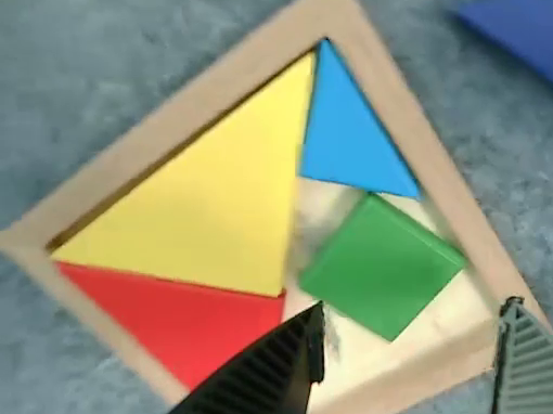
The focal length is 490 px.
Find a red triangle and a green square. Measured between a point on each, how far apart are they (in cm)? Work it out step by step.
Red triangle: at (193, 326), depth ≈ 15.3 cm
Green square: at (382, 267), depth ≈ 14.0 cm
Gap across the image ≈ 6.1 cm
Depth gap = 15.3 - 14.0 = 1.3 cm
Straight-line distance = √(gap across the image² + depth gap²) = √(6.1² + 1.3²) = 6.2 cm
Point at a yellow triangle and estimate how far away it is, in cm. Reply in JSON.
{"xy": [208, 220], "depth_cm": 13.6}
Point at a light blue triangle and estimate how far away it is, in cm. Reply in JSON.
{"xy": [350, 151], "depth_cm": 12.8}
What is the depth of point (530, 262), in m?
0.150
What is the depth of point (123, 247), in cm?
14.1
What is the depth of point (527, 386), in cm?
9.2
